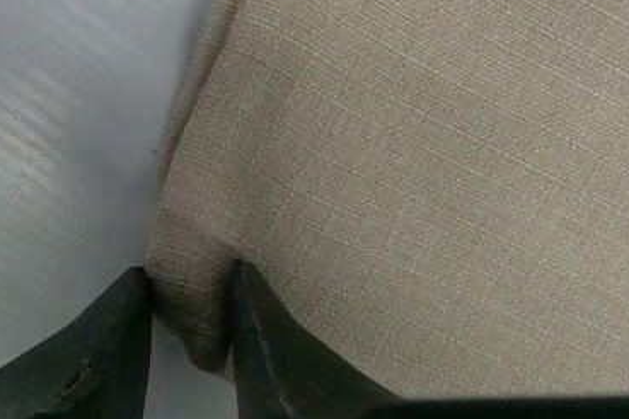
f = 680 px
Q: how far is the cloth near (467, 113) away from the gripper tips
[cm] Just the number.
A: 6.9
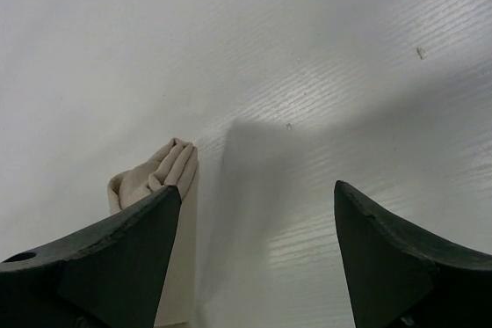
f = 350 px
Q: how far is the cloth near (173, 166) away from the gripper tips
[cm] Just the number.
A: 8.3
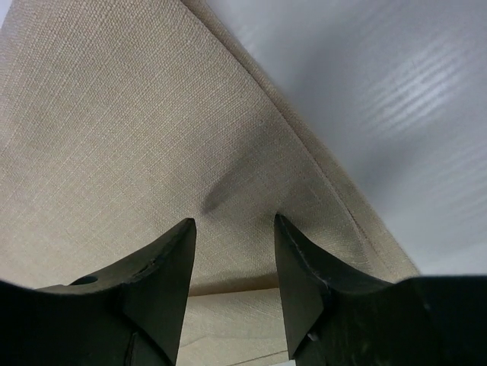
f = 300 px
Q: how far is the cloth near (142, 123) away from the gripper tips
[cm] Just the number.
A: 6.4
